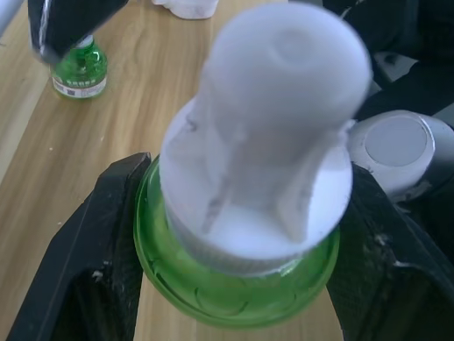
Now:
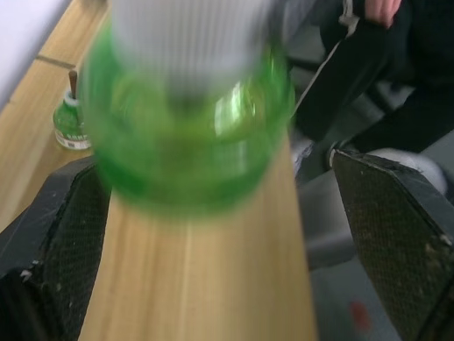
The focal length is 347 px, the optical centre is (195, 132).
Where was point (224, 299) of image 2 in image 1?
hidden
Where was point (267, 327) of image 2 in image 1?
hidden
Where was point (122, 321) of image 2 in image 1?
hidden
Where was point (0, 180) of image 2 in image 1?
out of view
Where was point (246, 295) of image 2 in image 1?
hidden
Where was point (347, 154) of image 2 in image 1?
on the gripper
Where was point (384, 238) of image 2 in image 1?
on the gripper
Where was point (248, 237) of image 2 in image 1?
hidden
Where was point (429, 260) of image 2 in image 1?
on the gripper
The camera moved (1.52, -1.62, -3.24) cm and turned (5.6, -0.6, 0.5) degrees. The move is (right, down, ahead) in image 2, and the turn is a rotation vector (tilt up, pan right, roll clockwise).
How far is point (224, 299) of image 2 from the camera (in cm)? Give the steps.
Match in image 1: hidden, so can't triangulate
Depth by eye ≈ 26.1 cm
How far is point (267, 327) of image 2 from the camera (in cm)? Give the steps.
Match in image 1: hidden, so can't triangulate
Depth by eye ≈ 25.3 cm
